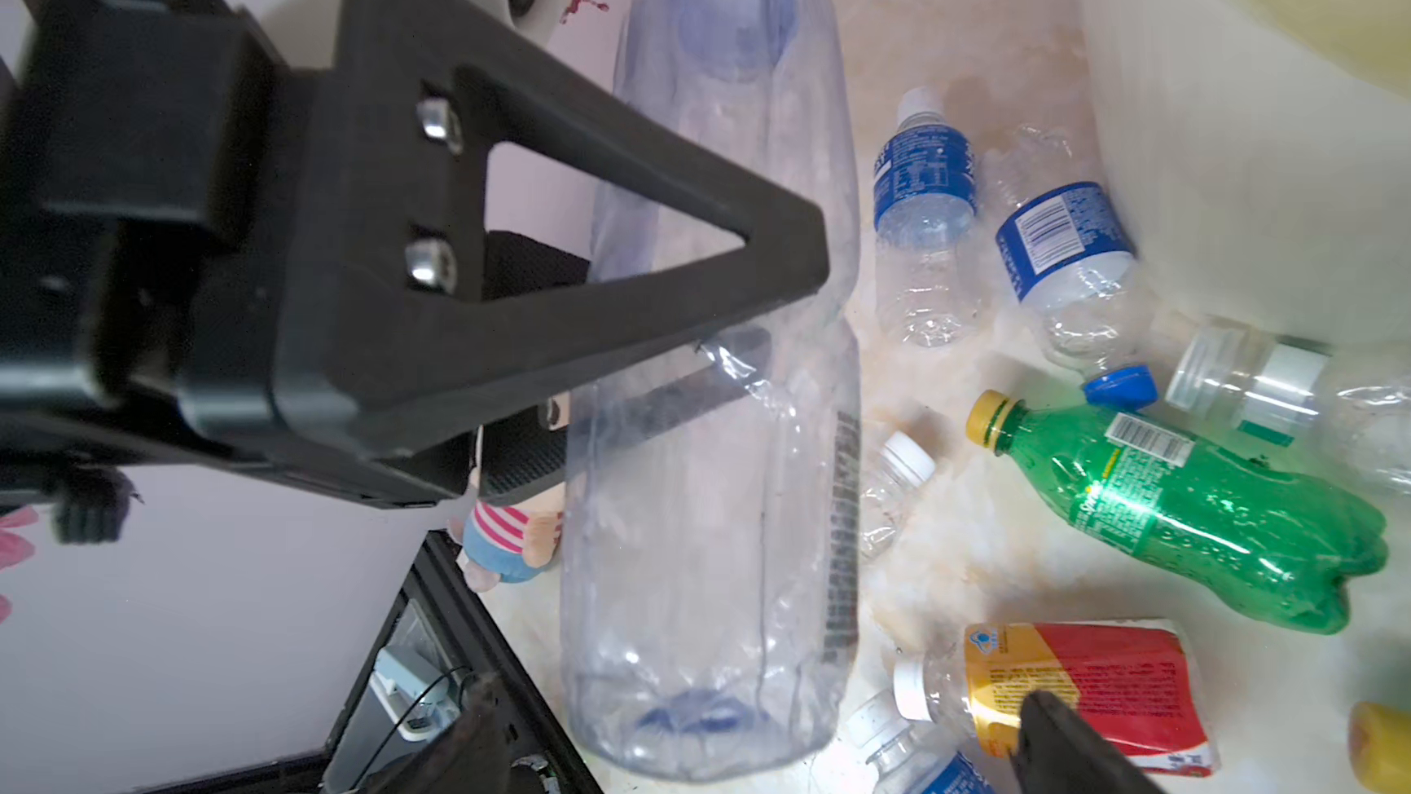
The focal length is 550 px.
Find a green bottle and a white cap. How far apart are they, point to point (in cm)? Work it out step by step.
Green bottle: pixel (1263, 533), depth ≈ 22.0 cm
White cap: pixel (909, 690), depth ≈ 28.8 cm
Gap across the image ≈ 15.3 cm
Depth gap = 28.8 − 22.0 = 6.8 cm
Total distance = √(gap across the image² + depth gap²) = √(15.3² + 6.8²) = 16.7 cm
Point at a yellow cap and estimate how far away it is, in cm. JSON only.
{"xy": [1393, 740], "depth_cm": 20.1}
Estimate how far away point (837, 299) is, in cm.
12.0
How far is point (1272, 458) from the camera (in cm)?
24.4
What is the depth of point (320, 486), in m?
0.105
